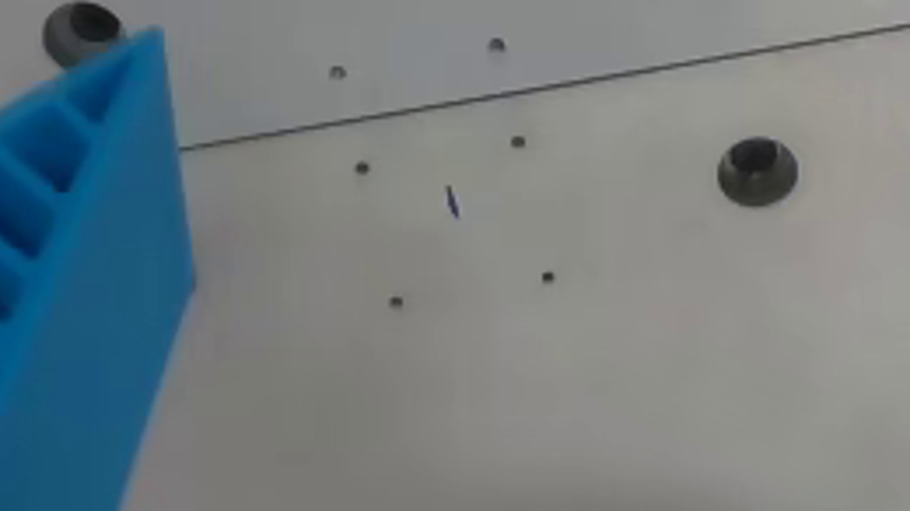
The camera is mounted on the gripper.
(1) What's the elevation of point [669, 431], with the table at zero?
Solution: Its height is 0.0 cm.
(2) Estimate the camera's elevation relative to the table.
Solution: It's 42.5 cm up.
